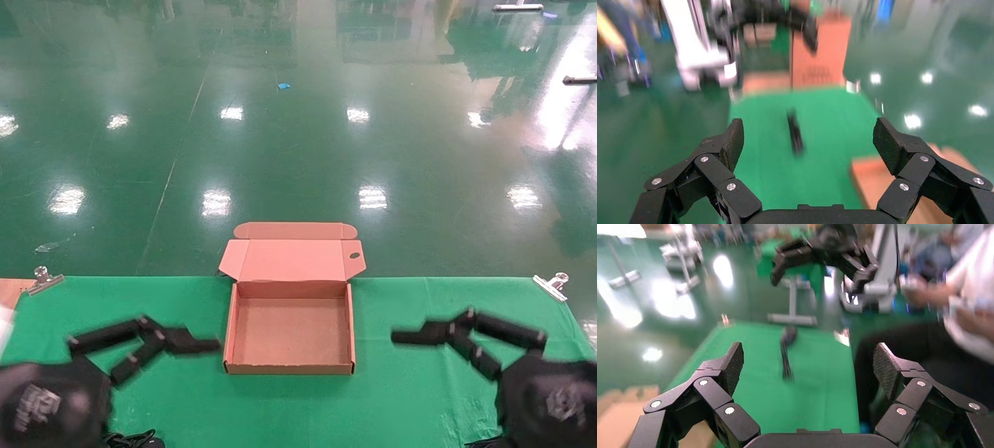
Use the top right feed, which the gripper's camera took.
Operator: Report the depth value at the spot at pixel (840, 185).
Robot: 538 mm, roughly.
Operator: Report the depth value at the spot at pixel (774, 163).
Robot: 582 mm, roughly.
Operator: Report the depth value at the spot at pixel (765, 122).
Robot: 698 mm, roughly.
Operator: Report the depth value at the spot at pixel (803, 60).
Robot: 1553 mm, roughly.
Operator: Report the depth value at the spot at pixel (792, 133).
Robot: 659 mm, roughly.
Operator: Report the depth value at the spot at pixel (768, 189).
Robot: 524 mm, roughly.
